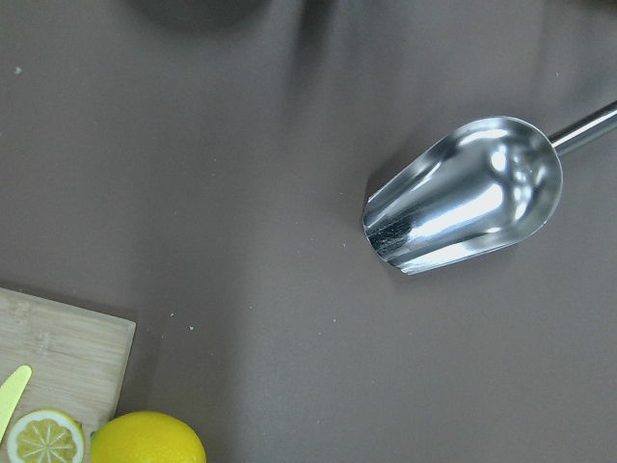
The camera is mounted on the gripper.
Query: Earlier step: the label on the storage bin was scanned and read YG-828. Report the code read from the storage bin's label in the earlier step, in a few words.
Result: YG-828
Query: What's the z-distance of the point at 440,340 from the camera?
Result: about 37.4cm
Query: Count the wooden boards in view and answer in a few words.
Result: One wooden board
Query: What distance separates the scoop @ 463,199 from the camera?
Result: about 34.4cm
Query: How far off is the point at 253,192 from whoever took this picture?
Result: about 36.3cm
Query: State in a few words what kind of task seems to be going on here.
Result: Kitchen or food preparation
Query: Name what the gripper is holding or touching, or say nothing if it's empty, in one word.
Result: Nothing
Query: Find the depth of the point at 75,177.
Result: about 35.9cm
